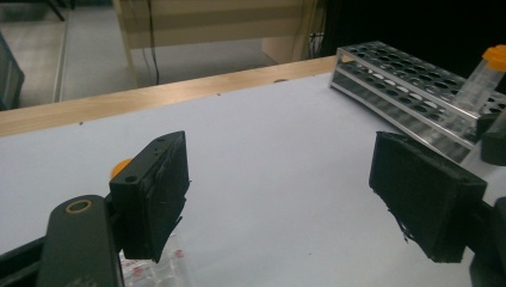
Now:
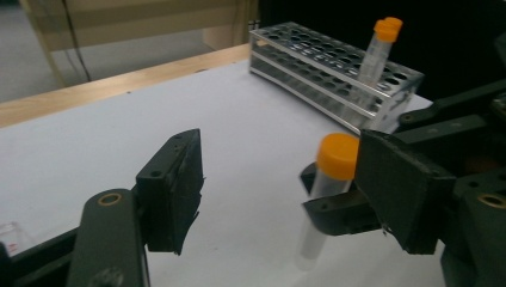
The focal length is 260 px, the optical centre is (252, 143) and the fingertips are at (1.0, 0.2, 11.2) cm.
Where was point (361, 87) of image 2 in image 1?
[457, 114]
